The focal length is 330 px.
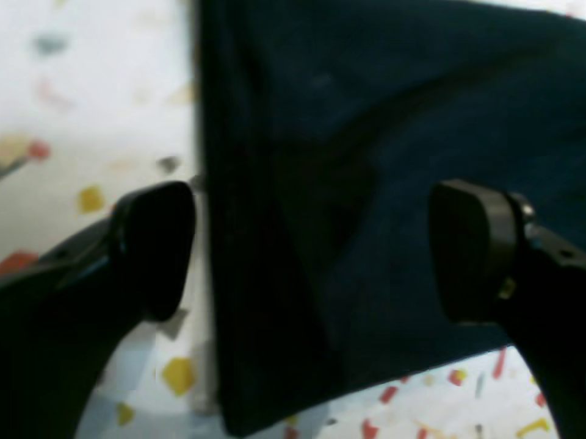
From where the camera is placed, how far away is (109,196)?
4.54 inches

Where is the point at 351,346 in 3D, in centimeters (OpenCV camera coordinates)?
(2.7, 5.7, 14.7)

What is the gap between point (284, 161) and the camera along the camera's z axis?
0.383 ft

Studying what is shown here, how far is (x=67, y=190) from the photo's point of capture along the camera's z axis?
0.111 metres

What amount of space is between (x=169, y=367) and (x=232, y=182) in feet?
0.235

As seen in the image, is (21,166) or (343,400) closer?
(21,166)

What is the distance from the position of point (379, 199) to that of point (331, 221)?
0.069ft

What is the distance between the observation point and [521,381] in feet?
0.600

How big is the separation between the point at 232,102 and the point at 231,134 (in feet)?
0.038

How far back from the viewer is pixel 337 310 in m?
0.139

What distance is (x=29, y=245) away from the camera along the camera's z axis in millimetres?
109

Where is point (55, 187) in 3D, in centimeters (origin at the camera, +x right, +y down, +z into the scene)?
(-7.5, -1.0, 11.0)

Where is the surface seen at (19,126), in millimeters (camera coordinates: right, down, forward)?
(-83, -28, 107)

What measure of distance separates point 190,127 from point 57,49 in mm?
44

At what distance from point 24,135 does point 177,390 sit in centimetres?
9.9

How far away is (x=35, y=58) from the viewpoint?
10.8 centimetres

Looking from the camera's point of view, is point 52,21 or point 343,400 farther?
point 343,400

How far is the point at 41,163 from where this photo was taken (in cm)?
10.9

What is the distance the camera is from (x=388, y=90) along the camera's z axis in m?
0.126

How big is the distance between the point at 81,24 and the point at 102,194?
0.055 metres
